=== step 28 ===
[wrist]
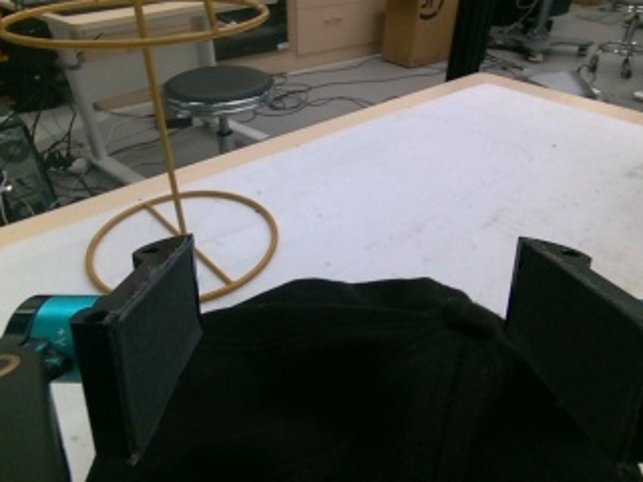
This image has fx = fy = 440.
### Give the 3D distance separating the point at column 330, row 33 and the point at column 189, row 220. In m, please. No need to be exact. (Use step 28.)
3.1

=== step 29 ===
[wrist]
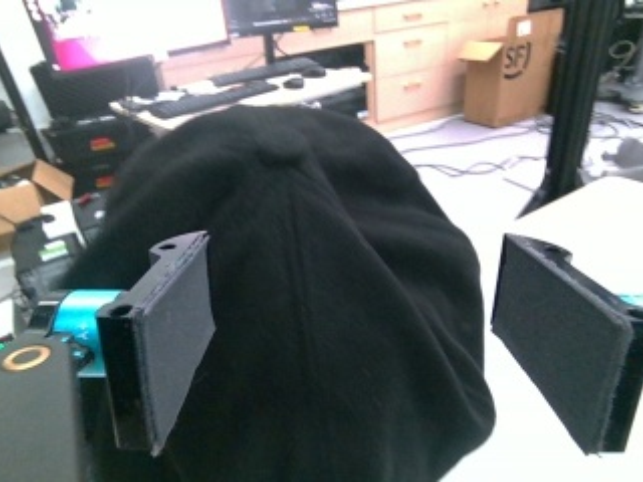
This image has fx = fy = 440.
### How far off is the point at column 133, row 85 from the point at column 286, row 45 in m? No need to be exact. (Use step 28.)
1.5

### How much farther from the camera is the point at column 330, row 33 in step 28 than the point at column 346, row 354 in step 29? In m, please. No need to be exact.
2.9

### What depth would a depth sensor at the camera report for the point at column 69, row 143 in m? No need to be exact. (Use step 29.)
2.4

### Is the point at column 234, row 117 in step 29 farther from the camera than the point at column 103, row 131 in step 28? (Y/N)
N.

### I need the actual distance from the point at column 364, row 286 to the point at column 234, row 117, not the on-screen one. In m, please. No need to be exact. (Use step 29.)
0.1

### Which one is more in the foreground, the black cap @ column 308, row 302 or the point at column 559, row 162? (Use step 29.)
black cap @ column 308, row 302

